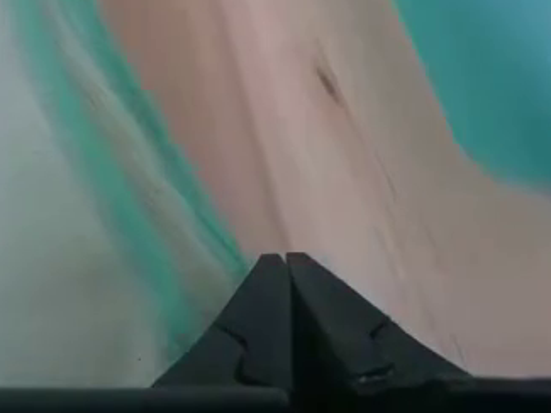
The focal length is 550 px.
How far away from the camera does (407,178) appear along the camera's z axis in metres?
0.144

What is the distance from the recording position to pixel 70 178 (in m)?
0.132

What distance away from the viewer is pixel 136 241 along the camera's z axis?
127 mm

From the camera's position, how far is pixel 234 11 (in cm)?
16.2

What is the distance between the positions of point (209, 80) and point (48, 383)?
0.086 metres

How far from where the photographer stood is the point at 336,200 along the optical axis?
0.454 ft

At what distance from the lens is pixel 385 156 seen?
14.6cm

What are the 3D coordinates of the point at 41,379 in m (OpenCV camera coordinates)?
(-0.049, 0.036, 0.111)

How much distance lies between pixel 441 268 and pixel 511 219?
24 millimetres

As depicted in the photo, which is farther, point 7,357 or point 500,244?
point 500,244

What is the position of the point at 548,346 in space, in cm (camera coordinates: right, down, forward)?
(6.0, 3.1, 12.9)

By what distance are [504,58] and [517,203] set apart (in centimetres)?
4.7

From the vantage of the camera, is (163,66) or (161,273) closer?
(161,273)

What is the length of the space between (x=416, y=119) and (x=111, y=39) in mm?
88

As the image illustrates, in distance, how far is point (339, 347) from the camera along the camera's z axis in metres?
0.070

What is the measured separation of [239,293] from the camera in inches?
3.39

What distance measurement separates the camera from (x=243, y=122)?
5.72 inches

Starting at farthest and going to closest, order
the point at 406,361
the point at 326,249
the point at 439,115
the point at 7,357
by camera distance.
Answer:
the point at 439,115, the point at 326,249, the point at 7,357, the point at 406,361

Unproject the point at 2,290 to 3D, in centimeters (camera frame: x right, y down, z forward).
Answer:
(-6.1, 1.9, 11.8)

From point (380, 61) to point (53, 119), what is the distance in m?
0.093

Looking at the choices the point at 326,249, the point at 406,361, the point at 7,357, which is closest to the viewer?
the point at 406,361

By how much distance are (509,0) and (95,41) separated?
12.7 cm

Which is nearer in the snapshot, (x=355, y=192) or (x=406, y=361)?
(x=406, y=361)
